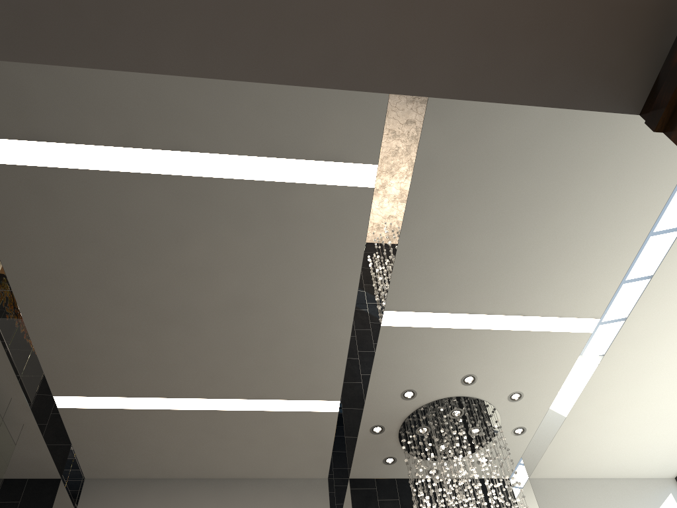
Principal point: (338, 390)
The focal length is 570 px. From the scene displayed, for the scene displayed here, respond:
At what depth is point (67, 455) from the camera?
7112 mm

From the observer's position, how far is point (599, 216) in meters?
5.12

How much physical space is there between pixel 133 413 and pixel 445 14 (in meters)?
6.16

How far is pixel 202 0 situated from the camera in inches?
42.8

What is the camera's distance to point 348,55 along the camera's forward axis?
117 centimetres

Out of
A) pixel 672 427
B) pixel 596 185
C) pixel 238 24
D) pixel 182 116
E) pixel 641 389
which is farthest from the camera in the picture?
pixel 672 427

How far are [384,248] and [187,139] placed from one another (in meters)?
1.89

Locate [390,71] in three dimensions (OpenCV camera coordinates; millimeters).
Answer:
(109, -674, 1202)

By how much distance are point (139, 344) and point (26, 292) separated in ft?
3.66

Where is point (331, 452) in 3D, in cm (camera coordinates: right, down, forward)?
(-9, 81, 746)

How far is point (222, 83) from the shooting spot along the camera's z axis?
4.09m

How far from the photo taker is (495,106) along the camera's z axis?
171 inches

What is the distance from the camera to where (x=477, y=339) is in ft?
20.2

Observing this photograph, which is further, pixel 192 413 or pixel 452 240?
pixel 192 413

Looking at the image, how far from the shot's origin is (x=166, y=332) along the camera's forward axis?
576cm

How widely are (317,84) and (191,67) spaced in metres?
0.26

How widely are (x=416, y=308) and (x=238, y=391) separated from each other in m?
2.22

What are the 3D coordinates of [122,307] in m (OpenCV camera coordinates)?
(-2.08, -0.80, 5.49)

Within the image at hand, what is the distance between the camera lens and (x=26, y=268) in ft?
16.7

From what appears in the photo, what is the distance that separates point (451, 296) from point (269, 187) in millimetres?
2091

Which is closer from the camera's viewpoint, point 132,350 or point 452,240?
point 452,240

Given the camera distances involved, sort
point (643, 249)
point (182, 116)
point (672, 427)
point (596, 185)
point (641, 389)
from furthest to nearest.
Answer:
point (672, 427) > point (641, 389) > point (643, 249) > point (596, 185) > point (182, 116)

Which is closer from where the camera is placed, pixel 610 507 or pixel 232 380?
pixel 232 380
